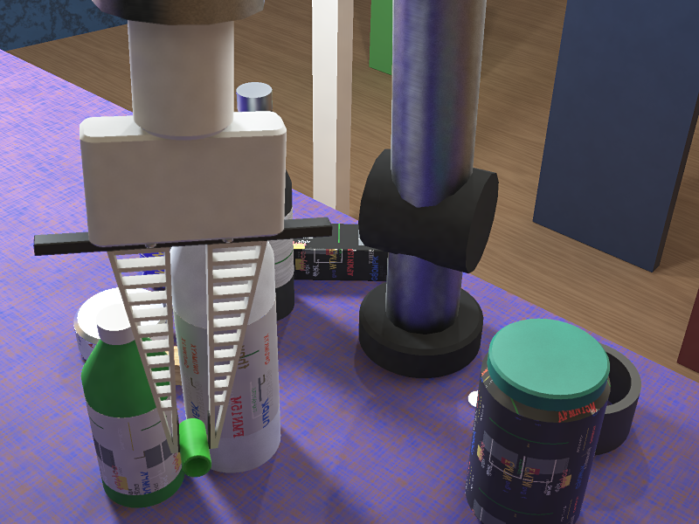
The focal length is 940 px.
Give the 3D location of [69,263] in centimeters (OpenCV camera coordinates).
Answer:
(-29.1, 0.1, 98.1)

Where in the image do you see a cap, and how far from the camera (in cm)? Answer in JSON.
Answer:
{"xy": [194, 448], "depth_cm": 47.9}

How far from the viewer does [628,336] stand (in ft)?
7.088

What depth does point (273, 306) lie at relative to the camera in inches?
27.38

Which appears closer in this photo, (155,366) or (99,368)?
(155,366)

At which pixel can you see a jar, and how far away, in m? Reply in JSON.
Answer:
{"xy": [536, 424], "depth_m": 0.630}

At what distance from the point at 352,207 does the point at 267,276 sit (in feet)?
6.299

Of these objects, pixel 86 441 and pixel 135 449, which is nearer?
pixel 135 449

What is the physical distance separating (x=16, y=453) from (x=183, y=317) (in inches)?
8.46

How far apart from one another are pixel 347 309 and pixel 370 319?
0.070m

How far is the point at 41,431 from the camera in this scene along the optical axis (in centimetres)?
79.0

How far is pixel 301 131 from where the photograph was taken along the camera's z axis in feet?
9.600

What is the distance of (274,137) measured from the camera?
0.399 meters

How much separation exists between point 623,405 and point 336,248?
1.063 ft

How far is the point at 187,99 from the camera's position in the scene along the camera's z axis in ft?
1.224

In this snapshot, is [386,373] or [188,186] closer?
[188,186]

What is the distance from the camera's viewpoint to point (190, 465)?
1.595ft

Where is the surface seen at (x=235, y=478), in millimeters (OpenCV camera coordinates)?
(-91, 172, 753)

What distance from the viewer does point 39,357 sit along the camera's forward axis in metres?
0.864

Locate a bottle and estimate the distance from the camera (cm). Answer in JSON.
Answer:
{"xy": [128, 417], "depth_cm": 67.0}
